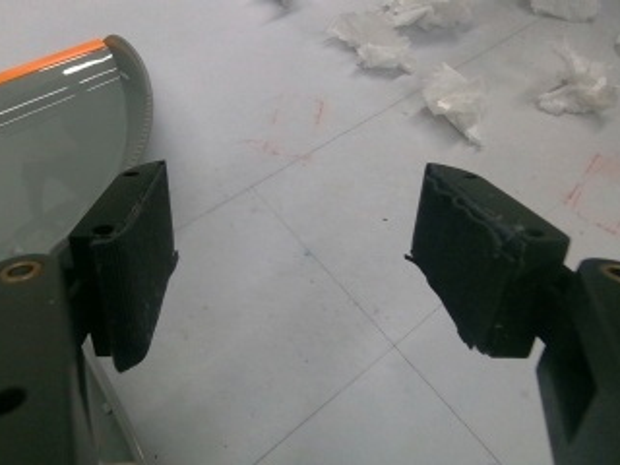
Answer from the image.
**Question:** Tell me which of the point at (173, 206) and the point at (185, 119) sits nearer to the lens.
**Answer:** The point at (173, 206).

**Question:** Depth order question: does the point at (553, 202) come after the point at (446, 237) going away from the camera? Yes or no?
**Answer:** Yes.

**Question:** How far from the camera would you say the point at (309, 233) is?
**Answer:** 186 millimetres.

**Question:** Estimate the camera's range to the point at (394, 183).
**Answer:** 205 millimetres.

